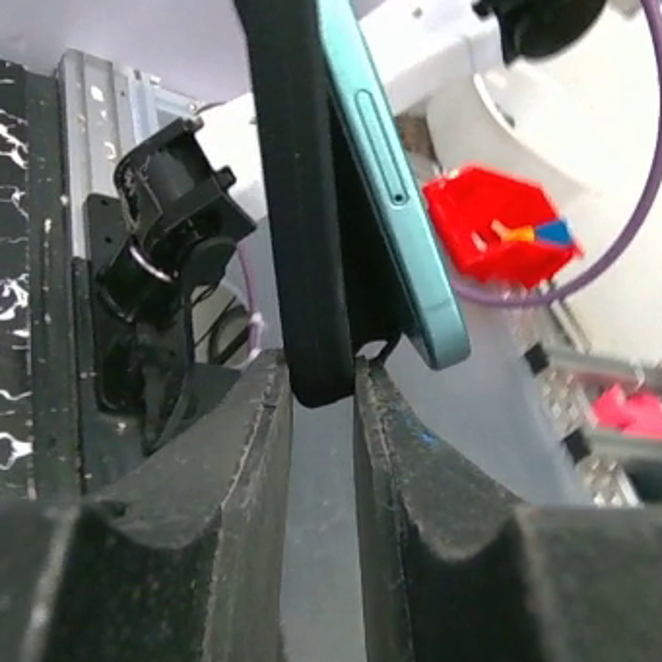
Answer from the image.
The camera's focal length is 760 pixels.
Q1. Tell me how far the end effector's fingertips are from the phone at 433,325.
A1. Approx. 2.6 cm

